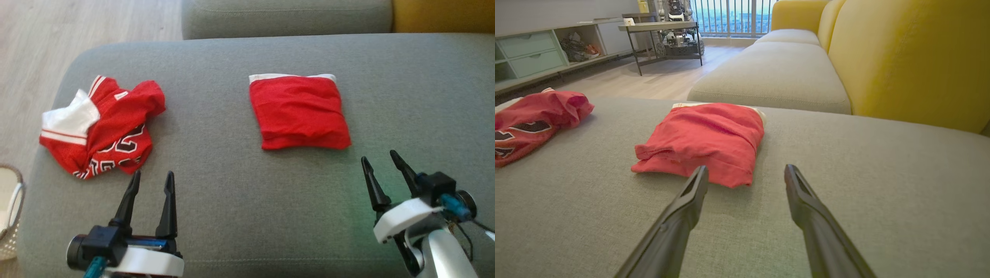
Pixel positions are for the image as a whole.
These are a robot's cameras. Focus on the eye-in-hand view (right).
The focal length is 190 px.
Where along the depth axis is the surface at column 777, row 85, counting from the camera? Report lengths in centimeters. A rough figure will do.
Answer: 63 centimeters
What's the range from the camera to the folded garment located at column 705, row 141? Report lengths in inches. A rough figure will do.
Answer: 9 inches
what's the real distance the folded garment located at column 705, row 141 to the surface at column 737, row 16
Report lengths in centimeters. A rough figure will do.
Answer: 419 centimeters
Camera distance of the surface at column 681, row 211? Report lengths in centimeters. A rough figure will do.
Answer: 8 centimeters
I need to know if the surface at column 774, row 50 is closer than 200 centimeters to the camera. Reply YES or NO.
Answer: YES
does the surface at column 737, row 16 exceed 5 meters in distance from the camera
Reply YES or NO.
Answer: NO
